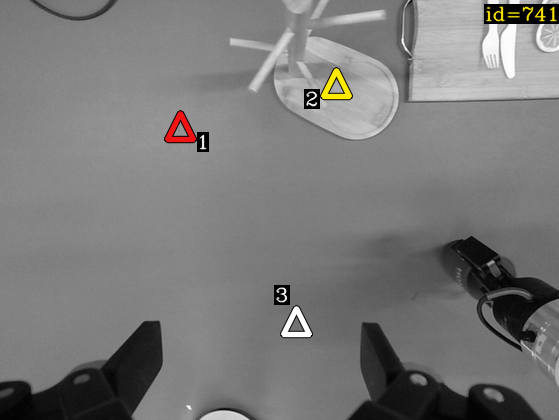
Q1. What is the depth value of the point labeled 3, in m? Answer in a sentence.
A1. Along the camera's viewing axis, the point labeled 3 is 0.667 meters out.

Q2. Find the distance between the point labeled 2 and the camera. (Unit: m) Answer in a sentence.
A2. Measured from the camera, the point labeled 2 is 0.571 meters away.

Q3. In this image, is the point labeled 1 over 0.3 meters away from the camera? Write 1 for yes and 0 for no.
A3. 1

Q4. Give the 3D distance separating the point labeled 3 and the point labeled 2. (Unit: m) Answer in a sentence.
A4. Taking depth into account, the point labeled 3 and the point labeled 2 are 0.447 meters apart.

